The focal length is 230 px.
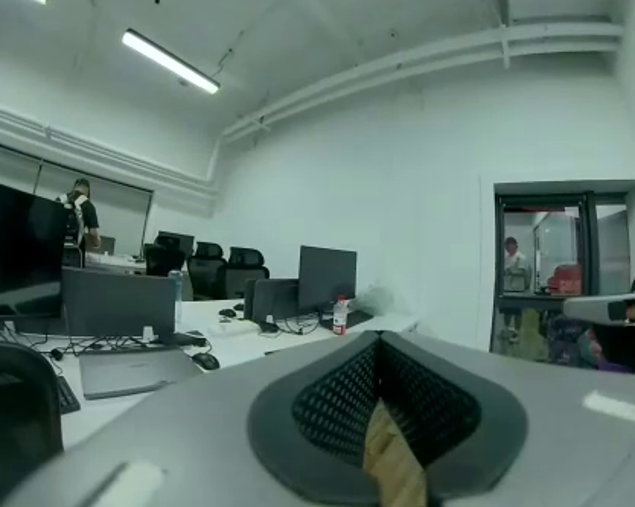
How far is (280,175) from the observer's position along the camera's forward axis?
9.723ft

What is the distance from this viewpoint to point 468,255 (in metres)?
1.41

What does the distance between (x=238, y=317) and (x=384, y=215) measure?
1365 millimetres

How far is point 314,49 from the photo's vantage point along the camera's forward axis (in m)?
2.08

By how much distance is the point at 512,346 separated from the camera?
1.32 meters

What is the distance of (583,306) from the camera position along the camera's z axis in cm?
13.5

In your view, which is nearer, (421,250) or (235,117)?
(421,250)

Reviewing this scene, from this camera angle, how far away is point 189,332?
3.286ft

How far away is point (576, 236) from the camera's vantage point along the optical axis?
103.0 cm

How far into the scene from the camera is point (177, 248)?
2.90m

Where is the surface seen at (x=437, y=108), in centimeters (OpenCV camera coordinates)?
(103.4, -130.2, 160.5)

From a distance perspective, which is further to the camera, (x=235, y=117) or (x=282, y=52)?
(x=235, y=117)

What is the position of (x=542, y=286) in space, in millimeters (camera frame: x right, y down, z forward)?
(1638, 325, 1206)

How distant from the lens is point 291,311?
1.44 metres

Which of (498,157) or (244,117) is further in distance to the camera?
(244,117)

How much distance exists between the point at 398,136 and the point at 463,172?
746 mm

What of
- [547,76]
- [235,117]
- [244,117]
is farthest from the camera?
[235,117]

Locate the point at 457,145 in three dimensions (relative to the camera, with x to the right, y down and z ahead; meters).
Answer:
(1.107, -0.870, 1.483)

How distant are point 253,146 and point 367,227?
2.67 metres

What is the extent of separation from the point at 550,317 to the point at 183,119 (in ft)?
16.68

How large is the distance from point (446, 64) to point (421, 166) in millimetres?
926

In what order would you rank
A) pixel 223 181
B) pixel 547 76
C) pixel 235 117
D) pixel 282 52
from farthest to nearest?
1. pixel 223 181
2. pixel 235 117
3. pixel 282 52
4. pixel 547 76

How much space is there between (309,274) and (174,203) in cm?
334.9
